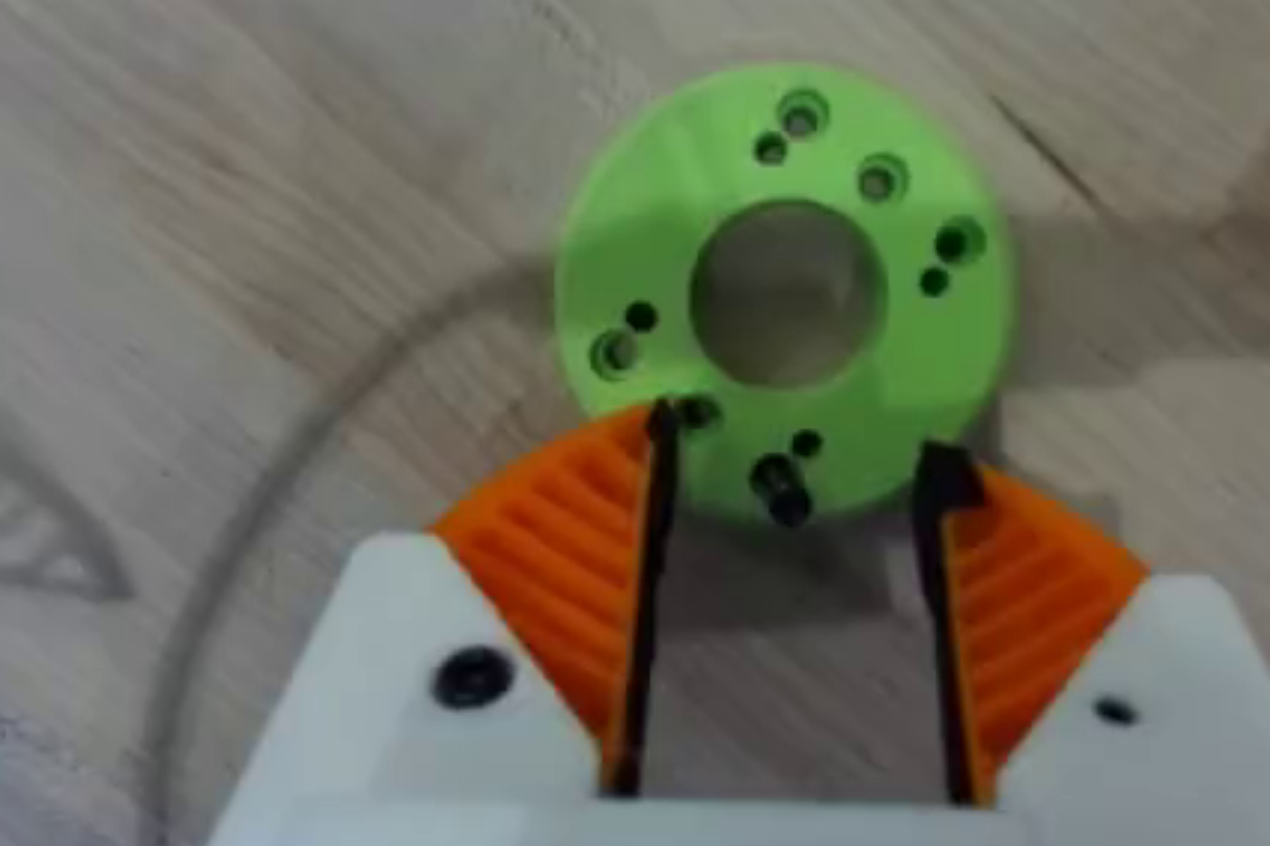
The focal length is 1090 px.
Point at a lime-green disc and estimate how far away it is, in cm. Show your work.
Position in the image: (773, 135)
Edge pixels: (689, 398), (934, 122)
Size in the image = √((934 − 689)² + (398 − 122)²) = 369 px
Real size ≈ 6.9 cm
Distance = focal length × real size / size in the image = 1090 × 6.9 / 369 = 20.4 cm
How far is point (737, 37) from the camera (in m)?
0.219
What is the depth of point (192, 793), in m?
0.226
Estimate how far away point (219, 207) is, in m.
0.216
